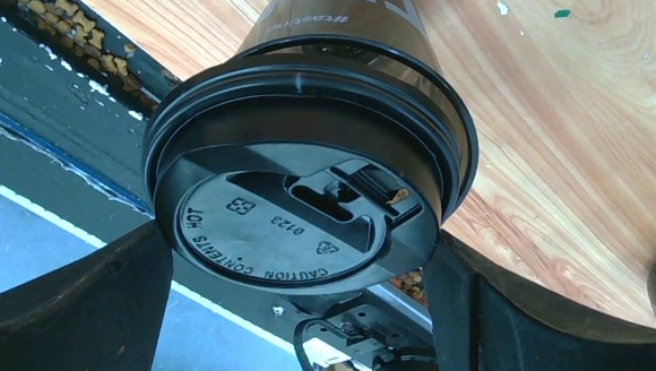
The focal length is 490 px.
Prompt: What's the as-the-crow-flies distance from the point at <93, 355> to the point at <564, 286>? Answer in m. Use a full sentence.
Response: The point at <564, 286> lies at a distance from the point at <93, 355> of about 0.328 metres.

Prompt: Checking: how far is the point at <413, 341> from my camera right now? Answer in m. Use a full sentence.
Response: The estimated depth of the point at <413, 341> from the camera is 0.398 metres.

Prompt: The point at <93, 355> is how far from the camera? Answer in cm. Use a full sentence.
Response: The camera is separated from the point at <93, 355> by 9.5 centimetres.

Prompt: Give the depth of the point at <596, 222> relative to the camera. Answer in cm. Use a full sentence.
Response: From the viewpoint of this photo, the point at <596, 222> is 29.4 centimetres away.

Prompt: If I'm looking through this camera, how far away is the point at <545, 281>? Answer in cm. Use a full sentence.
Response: Seen from the camera, the point at <545, 281> lies at a depth of 34.0 centimetres.

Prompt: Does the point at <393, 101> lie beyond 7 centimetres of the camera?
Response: Yes

